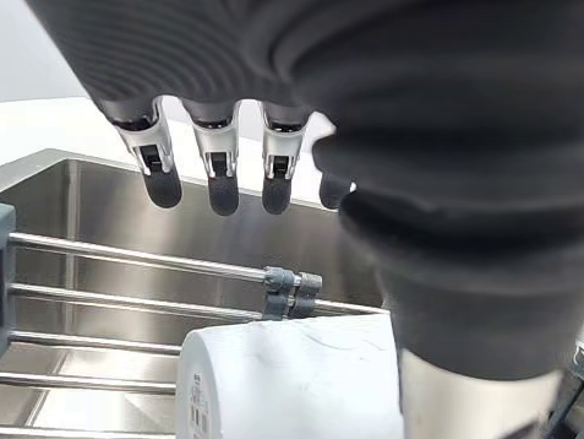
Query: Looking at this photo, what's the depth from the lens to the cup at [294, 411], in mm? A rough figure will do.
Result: It's about 128 mm away.
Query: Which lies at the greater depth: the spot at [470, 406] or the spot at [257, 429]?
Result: The more distant is the spot at [257, 429].
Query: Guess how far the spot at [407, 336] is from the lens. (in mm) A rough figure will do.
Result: Maybe 71 mm.
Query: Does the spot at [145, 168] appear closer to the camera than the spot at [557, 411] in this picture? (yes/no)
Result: yes
